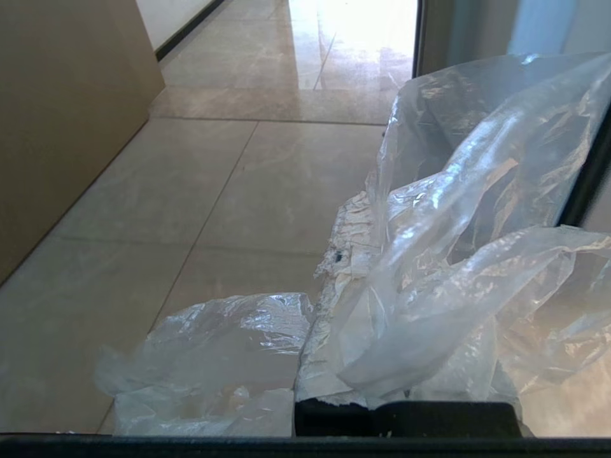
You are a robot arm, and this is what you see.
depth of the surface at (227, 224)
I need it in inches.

roughly 43.5 in

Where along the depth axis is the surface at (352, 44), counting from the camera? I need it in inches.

roughly 76.9 in

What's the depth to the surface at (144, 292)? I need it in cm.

roughly 96.8 cm

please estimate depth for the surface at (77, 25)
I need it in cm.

roughly 120.0 cm

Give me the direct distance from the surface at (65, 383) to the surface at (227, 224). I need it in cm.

roughly 48.5 cm

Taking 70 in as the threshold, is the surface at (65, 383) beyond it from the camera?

no

